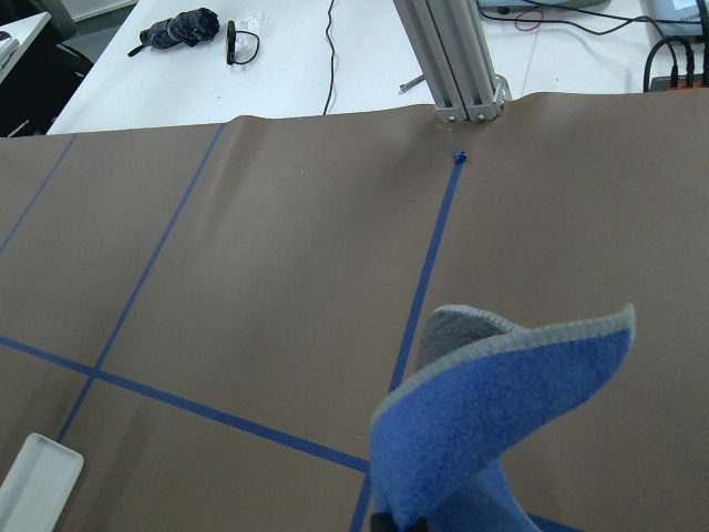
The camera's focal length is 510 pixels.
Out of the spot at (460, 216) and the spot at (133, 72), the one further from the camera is the spot at (133, 72).
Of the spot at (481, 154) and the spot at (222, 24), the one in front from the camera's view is the spot at (481, 154).
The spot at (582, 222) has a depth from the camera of 455 millimetres.
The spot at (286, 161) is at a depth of 675 millimetres.
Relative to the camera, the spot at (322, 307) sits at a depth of 534 millimetres.
